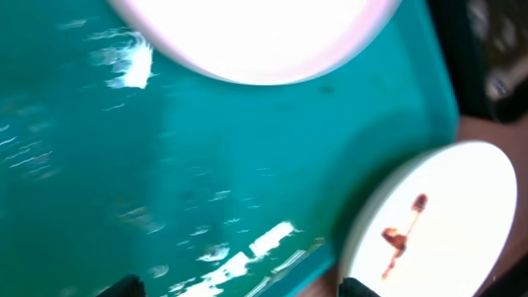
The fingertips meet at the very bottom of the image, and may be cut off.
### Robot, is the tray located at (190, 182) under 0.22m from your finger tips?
Yes

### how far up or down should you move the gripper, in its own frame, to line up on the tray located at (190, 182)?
0.020m down

